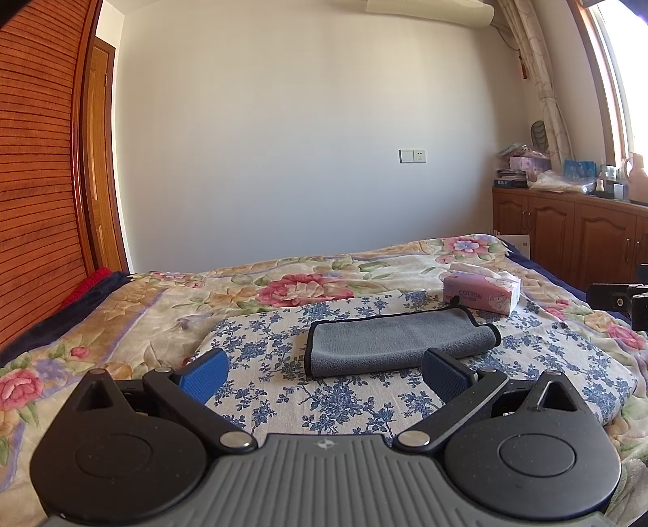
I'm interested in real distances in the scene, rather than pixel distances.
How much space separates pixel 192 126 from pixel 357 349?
1.769 metres

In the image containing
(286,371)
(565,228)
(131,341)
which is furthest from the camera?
(565,228)

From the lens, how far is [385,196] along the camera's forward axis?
1785 mm

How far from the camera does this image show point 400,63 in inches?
59.78

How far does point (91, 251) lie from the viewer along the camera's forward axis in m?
0.790

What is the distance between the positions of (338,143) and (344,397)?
1.630 m

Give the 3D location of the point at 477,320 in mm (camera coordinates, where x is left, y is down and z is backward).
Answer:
(-291, 76, -526)

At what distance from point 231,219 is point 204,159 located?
0.423 meters

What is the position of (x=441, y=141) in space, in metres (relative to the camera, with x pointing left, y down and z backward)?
(-0.739, -0.895, -1.692)

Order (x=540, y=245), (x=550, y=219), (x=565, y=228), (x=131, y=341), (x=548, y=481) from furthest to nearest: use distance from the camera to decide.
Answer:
(x=540, y=245), (x=550, y=219), (x=565, y=228), (x=131, y=341), (x=548, y=481)

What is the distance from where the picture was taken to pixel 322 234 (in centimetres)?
183.3

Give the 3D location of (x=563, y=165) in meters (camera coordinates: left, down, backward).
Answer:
(-1.422, -0.693, -1.294)

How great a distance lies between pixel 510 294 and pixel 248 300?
64.3 centimetres

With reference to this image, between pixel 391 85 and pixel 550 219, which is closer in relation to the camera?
pixel 550 219

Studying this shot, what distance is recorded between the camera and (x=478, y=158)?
1731 mm

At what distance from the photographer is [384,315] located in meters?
0.580

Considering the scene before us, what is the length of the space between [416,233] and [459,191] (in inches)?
16.73

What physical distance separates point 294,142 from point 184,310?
1.295 metres

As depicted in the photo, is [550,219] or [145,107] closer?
[550,219]

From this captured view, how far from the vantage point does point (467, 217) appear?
72.82 inches

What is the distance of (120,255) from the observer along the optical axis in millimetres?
1658

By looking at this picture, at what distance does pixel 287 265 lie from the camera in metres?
1.042
